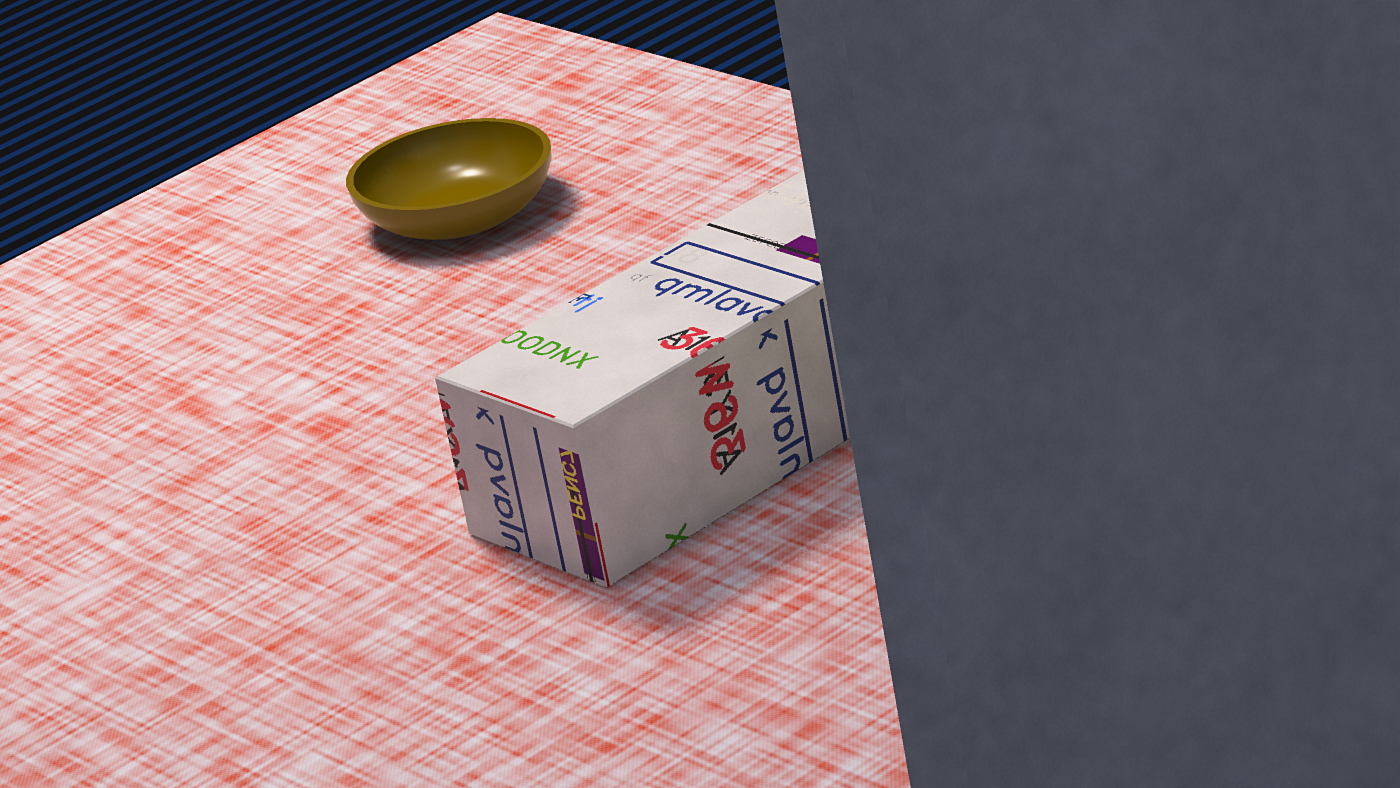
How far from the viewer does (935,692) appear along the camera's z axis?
1.035 metres

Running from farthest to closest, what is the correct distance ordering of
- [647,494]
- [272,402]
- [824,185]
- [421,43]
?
[421,43] → [272,402] → [647,494] → [824,185]

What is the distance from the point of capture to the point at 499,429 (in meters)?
1.544

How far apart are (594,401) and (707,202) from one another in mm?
290

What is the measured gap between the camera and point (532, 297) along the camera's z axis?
1.750 m

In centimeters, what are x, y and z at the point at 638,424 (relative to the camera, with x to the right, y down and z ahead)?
(-2.1, 1.0, 153.1)

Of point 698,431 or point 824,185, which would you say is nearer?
point 824,185

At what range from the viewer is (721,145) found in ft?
6.059

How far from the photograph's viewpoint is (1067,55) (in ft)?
3.302

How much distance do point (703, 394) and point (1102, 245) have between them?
528 mm

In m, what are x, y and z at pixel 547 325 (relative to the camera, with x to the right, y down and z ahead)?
(-0.053, -0.024, 1.581)

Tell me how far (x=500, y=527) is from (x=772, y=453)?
9.8 cm

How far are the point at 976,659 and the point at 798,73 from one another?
0.148 meters

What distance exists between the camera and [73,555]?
162.5 centimetres

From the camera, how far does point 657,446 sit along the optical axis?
1.539 metres

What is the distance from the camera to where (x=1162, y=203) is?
3.415ft

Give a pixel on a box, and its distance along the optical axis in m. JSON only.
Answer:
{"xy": [653, 397], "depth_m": 1.533}

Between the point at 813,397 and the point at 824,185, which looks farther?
the point at 813,397
